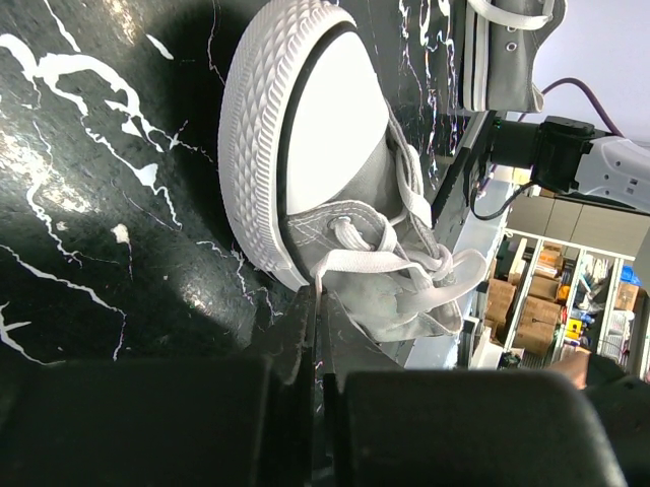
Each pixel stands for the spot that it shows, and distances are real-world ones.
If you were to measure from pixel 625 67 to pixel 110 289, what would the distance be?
866 millimetres

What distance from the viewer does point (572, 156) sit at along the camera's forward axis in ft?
1.566

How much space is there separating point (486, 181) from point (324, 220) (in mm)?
580

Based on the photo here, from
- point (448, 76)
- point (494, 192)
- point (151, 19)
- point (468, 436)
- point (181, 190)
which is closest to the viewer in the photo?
point (468, 436)

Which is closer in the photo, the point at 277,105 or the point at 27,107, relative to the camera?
the point at 27,107

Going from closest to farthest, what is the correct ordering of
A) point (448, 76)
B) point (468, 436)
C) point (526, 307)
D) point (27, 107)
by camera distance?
1. point (468, 436)
2. point (27, 107)
3. point (448, 76)
4. point (526, 307)

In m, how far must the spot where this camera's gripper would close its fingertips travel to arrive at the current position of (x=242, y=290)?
0.054

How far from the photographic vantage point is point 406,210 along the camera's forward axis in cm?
19.5

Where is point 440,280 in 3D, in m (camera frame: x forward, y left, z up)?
(0.218, -0.063, -0.018)

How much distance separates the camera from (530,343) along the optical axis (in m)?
3.788

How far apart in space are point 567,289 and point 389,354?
4.372 m

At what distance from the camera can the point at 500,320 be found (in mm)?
3922

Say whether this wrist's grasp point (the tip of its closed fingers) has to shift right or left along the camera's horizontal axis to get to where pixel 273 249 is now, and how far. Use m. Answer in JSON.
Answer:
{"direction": "left", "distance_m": 0.019}

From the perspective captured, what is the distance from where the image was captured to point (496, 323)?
3928 millimetres

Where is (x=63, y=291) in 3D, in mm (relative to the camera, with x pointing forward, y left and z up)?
(115, 77, -13)

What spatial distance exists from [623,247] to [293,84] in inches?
202.66

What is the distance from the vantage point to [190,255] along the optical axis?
15.4cm

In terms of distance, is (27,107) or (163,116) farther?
(163,116)

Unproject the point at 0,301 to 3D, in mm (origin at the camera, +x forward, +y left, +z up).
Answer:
(102, 85, -14)

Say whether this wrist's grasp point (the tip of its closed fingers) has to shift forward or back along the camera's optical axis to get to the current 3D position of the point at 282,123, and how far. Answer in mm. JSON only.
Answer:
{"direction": "back", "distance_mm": 26}

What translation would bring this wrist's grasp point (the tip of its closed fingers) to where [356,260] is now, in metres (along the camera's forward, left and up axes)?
(0.014, -0.014, 0.014)

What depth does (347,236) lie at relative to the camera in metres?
0.167

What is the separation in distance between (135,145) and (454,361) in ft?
2.957

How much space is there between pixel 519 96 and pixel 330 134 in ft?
1.130

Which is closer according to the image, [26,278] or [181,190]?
[26,278]

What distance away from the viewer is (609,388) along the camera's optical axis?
177mm

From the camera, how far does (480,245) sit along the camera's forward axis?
81.8cm
